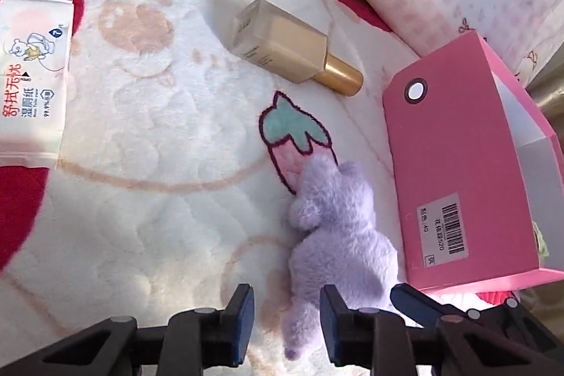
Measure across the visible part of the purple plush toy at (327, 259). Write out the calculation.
Actual size ≈ 6.4 cm
Opposite edges: (289, 257), (398, 264)
Apparent size = √((398 - 289)² + (264 - 257)²) = 109 px
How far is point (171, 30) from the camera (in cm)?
21.0
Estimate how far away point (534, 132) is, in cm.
43.4
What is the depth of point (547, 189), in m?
0.435
